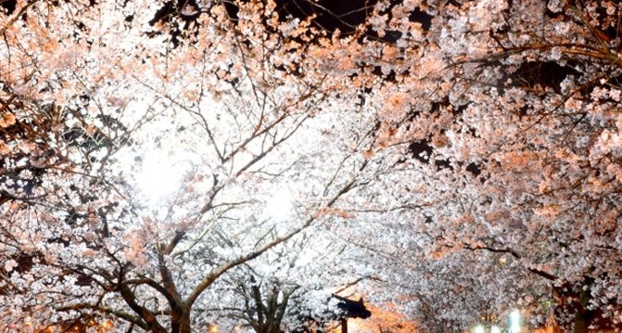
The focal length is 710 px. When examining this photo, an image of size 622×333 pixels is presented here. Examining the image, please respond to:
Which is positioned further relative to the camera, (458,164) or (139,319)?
(458,164)

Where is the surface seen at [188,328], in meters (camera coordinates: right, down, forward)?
(-2.00, 2.66, 11.64)

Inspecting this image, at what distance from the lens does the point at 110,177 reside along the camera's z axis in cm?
1115

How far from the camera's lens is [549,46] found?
25.0 feet

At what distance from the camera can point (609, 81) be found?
10883 millimetres

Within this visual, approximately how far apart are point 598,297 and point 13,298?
12873 mm

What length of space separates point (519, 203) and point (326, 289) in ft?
41.5

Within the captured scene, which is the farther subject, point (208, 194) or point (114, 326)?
point (114, 326)

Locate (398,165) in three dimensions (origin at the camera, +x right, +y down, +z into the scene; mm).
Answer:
(2139, -21, 17385)

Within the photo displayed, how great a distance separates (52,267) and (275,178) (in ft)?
15.5

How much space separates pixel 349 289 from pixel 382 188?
1621 cm

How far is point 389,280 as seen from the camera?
2694cm

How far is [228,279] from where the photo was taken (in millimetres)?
21858

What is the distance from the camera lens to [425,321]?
35955mm

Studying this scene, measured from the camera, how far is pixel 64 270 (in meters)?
11.6

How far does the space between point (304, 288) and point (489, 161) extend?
10641mm

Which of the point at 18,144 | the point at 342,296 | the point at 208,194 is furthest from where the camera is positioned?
the point at 342,296

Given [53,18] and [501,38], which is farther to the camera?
[53,18]

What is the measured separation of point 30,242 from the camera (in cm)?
1191

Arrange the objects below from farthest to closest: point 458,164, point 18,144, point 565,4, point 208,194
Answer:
point 458,164, point 208,194, point 18,144, point 565,4

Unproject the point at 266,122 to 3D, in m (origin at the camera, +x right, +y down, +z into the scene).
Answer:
(-0.79, -0.77, 12.76)

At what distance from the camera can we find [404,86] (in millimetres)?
11361

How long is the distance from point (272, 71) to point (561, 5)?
6177 millimetres
